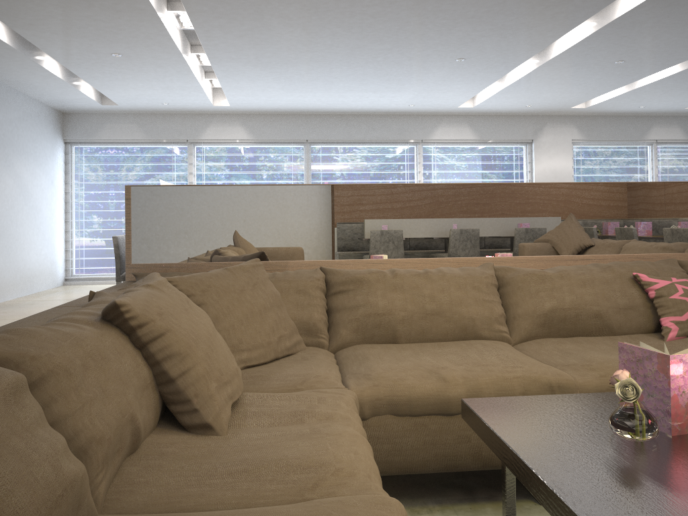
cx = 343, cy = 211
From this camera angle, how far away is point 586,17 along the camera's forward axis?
4876 mm

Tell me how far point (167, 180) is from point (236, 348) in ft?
24.8

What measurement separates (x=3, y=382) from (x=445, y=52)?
5.55 meters

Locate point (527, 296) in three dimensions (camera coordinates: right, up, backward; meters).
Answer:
(0.70, -0.32, -2.26)

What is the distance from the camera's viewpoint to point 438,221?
101 inches

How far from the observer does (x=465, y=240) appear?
8.41ft

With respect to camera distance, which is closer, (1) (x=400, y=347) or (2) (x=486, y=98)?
(1) (x=400, y=347)

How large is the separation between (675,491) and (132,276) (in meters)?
2.04

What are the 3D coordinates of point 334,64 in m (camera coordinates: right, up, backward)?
(-0.09, 1.53, -6.22)

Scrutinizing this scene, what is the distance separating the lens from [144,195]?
7.99ft

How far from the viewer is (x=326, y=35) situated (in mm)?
5254

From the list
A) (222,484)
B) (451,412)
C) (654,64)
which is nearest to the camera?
(222,484)

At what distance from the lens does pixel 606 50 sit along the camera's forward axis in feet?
19.1

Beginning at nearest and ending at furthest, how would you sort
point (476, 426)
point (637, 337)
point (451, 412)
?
point (476, 426) → point (451, 412) → point (637, 337)

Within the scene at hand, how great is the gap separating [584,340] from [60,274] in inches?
316

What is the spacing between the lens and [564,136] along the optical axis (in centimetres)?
938

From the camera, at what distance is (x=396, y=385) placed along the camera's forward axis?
5.54 feet

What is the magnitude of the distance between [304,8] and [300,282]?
299cm

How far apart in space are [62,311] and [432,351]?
1.17 m

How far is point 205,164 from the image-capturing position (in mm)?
8984

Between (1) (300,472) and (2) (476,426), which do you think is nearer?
(1) (300,472)

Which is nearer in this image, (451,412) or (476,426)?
(476,426)

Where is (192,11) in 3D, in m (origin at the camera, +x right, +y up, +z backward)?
(-1.18, 1.55, -4.62)
